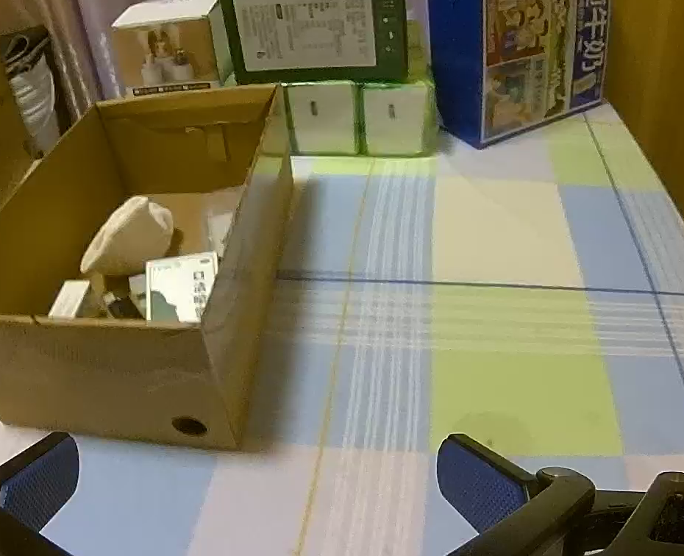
is there an open cardboard box here
Return JSON.

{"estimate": true}

distance camera the green-and-white carton at x=179, y=287
I need it in cm. Return JSON.

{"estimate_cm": 39.4}

